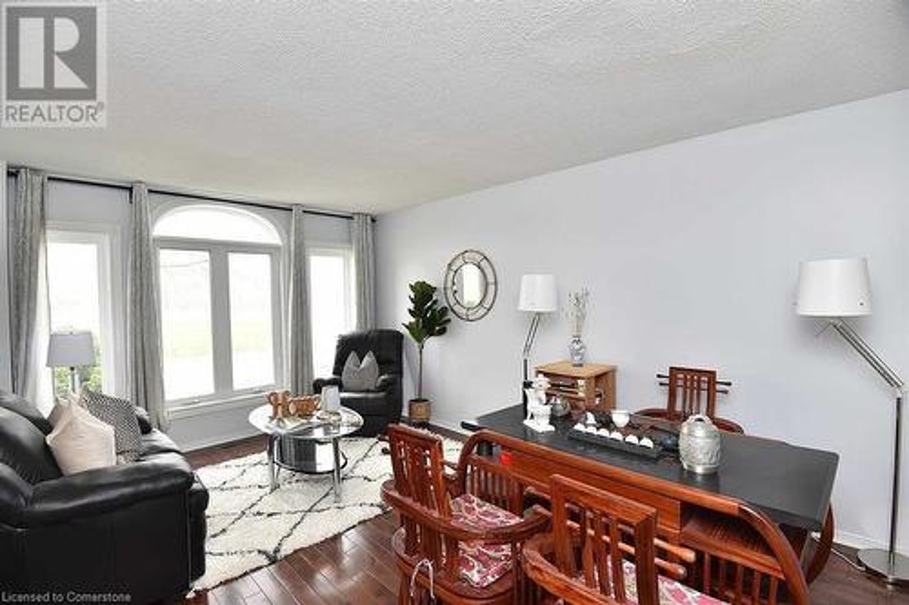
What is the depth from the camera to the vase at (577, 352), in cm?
351.6
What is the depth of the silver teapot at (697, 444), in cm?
163.9
